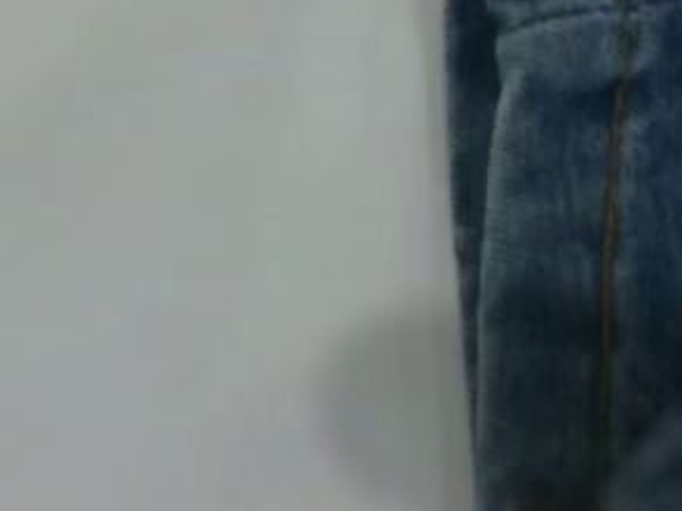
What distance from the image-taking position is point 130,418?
0.919ft

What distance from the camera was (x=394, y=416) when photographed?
0.27m

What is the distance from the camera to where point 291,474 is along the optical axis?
0.27m

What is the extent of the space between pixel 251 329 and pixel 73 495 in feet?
0.16

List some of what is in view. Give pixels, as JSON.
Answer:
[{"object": "stitched hem", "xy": [582, 160]}]

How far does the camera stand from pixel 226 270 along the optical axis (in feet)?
0.93

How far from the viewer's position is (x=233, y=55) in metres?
0.29

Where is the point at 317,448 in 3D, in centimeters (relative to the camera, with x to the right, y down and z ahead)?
(-0.4, 3.6, 26.8)

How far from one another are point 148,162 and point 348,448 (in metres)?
0.07

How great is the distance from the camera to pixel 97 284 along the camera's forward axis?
0.29 meters

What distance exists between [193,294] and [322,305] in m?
0.03

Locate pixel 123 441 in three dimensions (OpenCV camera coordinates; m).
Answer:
(-0.043, 0.037, 0.279)

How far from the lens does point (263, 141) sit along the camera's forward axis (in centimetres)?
28.7

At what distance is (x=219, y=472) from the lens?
27.2 cm
